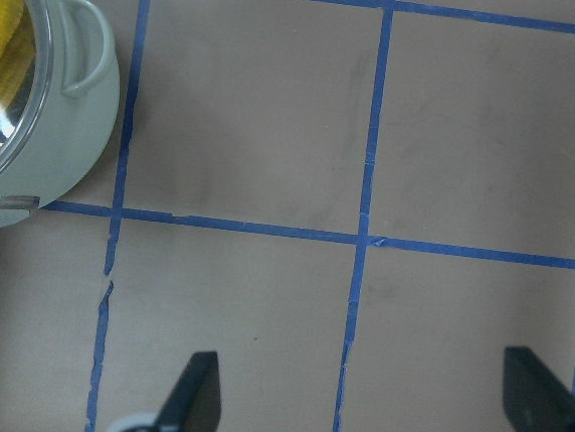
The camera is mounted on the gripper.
The planar move that aligns the end effector with the lid at 25,33 is 278 millimeters to the left and 170 millimeters up.
Expressed in the hand's own frame, the displacement to the pot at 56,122 is 213 millimeters to the left, 89 millimeters up and 195 millimeters forward.
Along the gripper's pointing direction, the lid at 25,33 lies ahead of the fingertips by 266 millimeters.
